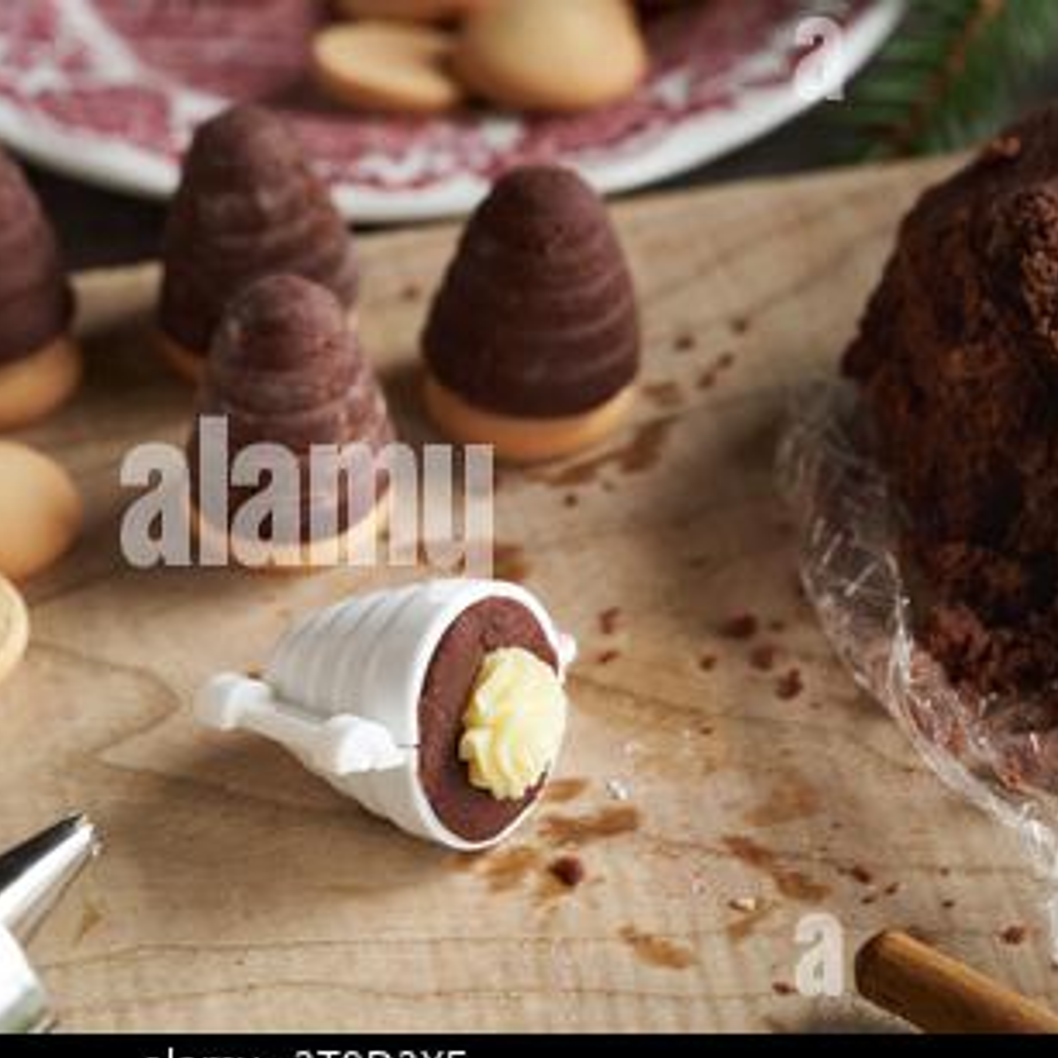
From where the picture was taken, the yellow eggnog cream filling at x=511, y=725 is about 55cm away.
